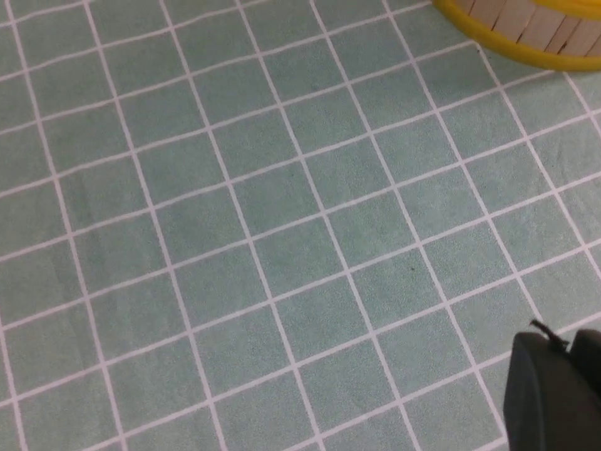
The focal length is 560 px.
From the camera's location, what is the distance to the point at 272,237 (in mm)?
347

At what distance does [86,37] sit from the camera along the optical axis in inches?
15.43

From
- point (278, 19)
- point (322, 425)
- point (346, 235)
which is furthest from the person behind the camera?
point (278, 19)

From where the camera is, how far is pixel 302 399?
0.314 meters

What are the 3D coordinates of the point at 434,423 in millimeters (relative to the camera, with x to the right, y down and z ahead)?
(75, 110, 310)

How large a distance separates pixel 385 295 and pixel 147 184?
16.1cm

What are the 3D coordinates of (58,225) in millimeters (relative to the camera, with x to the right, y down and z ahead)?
(-143, 0, 348)

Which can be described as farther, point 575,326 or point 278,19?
point 278,19

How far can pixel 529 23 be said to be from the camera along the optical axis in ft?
1.154

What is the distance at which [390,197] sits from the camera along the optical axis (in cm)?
35.7

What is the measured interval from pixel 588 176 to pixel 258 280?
22.7cm

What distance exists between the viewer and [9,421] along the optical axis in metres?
0.309

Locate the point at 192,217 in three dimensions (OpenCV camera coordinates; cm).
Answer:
(-6.6, -0.5, 35.1)

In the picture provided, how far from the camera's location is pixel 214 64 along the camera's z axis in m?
0.387

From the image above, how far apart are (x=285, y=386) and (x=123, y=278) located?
4.44 inches

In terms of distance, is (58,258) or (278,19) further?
(278,19)

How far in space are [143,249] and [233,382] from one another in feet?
0.313

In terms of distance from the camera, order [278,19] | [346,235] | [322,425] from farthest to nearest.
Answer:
[278,19] > [346,235] > [322,425]

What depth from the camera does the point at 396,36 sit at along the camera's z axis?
397 millimetres

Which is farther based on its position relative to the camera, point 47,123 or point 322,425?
point 47,123

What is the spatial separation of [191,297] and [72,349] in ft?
0.224

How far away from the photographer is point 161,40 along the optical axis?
1.287ft

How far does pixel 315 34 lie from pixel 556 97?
0.569 feet
